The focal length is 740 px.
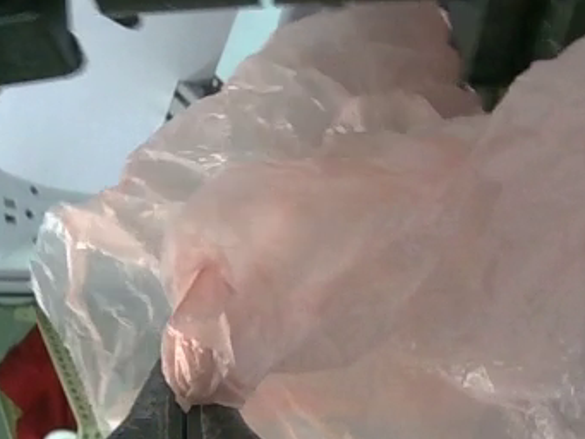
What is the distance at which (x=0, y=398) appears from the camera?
1.035 metres

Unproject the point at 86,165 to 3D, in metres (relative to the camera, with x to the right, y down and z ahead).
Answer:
(-0.253, -0.066, 0.887)

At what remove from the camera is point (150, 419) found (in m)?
0.103

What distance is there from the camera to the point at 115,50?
826 mm

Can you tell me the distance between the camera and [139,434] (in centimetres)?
9.7

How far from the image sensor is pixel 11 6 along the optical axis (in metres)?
0.186

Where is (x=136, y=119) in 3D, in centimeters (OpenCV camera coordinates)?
(-19.1, -12.0, 89.0)

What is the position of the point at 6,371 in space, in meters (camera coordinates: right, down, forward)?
(-0.416, 0.219, 1.016)

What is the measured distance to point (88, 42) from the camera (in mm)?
803

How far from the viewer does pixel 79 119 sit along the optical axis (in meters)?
0.848

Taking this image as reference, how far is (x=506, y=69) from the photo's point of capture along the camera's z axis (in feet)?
0.703

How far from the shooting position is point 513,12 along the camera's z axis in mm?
205
